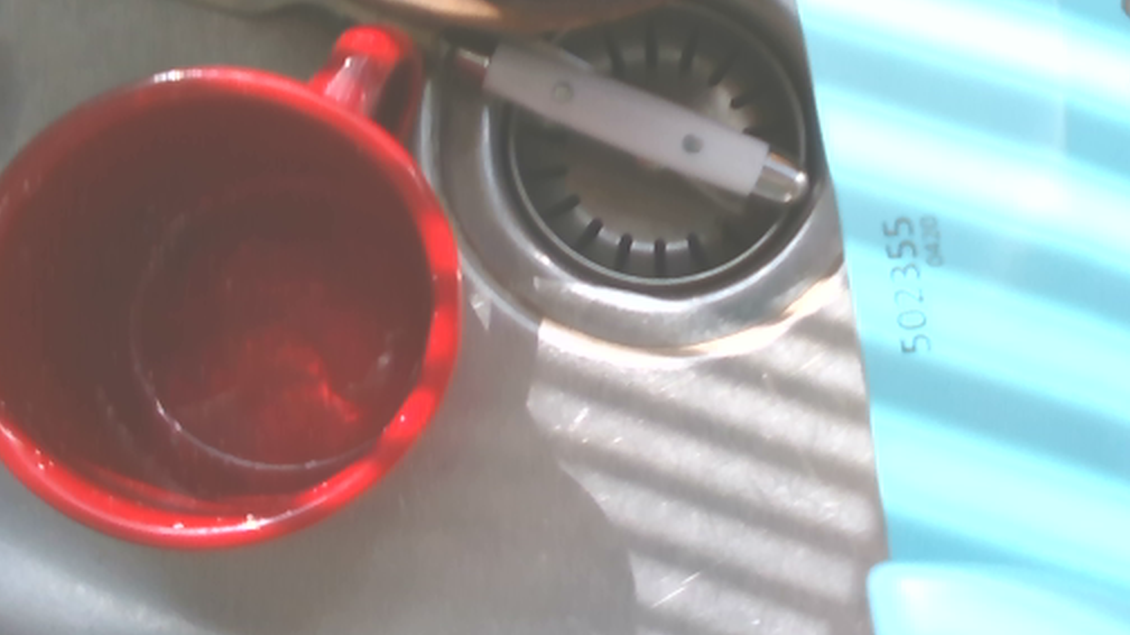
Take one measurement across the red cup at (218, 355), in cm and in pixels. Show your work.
Physical size ≈ 8.7 cm
Edges: (218, 68), (218, 544)
Size in the image = 544 - 68 = 476 px
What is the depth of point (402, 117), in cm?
31.8
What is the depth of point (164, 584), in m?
0.32
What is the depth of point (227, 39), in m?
0.33
